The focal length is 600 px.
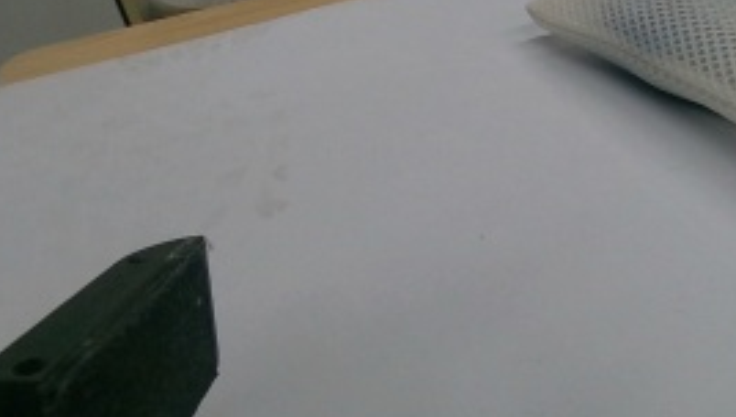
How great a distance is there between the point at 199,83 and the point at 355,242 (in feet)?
0.52

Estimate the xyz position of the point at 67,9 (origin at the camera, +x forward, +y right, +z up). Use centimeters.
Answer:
(136.8, -65.1, 43.3)

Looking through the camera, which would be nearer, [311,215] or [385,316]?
[385,316]

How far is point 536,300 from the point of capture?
7.20 inches

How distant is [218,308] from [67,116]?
17.3 centimetres

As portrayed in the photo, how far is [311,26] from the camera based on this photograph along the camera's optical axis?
0.36 meters

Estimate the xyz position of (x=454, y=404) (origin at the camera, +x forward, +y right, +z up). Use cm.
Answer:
(16.1, 2.4, -5.4)

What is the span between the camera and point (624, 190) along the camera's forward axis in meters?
0.21

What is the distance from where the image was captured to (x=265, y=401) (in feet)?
0.56

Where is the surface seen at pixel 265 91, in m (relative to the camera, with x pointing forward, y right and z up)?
(0.309, -0.051, 0.059)

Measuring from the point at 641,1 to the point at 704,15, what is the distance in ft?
0.10

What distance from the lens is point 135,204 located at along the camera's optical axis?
25.1 cm

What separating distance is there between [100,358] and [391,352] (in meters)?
0.12

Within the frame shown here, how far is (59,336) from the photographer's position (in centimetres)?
7.0

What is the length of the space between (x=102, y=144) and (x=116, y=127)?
14 mm

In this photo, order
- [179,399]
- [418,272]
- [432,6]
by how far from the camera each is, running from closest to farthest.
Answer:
[179,399] < [418,272] < [432,6]

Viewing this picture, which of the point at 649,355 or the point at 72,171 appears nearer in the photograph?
the point at 649,355

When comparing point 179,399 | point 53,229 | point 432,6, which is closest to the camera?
point 179,399

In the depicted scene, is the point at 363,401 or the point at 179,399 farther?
the point at 363,401

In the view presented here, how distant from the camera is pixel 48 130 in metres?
0.31

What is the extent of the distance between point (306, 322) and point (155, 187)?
10.7 centimetres

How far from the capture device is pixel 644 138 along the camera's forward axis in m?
0.24

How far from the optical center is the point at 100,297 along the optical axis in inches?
3.10
